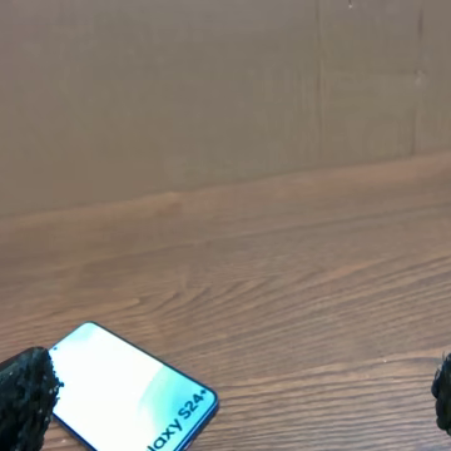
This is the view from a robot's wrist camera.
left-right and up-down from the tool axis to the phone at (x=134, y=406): Left by 8.3 centimetres, down by 16.4 centimetres.
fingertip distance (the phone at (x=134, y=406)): 22.3 centimetres.
